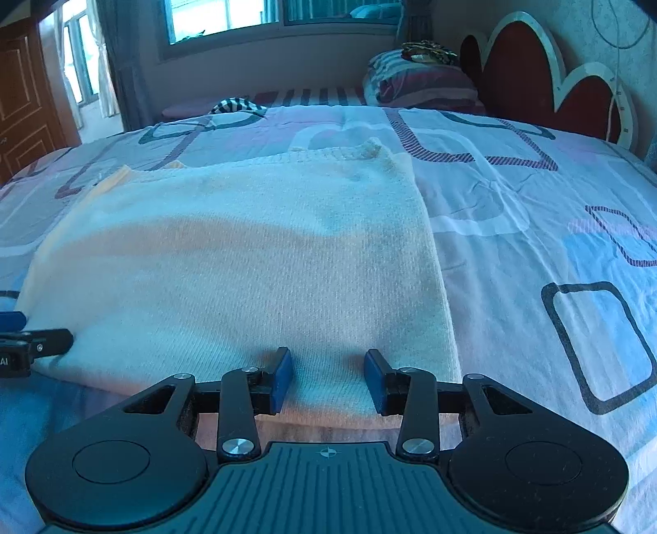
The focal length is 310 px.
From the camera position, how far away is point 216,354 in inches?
6.34

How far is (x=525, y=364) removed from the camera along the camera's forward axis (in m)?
0.15

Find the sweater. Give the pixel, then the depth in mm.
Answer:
(246, 255), 201 mm

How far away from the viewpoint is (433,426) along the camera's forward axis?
64 millimetres

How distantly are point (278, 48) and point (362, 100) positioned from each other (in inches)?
28.61

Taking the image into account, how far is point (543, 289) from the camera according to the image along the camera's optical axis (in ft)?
0.64

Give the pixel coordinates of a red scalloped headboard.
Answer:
(534, 82)

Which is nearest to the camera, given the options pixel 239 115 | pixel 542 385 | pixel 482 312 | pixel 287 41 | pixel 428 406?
pixel 428 406

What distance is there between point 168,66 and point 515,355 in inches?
93.23

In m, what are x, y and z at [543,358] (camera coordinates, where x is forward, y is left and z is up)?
(0.156, -0.136, -0.047)

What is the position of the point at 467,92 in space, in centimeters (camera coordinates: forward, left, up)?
(107.9, -62.1, 85.9)

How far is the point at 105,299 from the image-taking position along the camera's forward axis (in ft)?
0.61

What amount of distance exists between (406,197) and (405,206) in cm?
1.3

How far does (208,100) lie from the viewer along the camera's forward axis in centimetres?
158.6

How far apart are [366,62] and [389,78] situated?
61.1 centimetres

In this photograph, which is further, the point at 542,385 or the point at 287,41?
the point at 287,41

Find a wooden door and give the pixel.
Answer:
(25, 119)

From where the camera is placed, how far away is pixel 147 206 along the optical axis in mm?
253

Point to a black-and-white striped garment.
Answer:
[236,106]

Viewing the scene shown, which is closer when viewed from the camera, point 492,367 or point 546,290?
point 492,367

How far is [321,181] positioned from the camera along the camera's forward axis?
0.26 meters
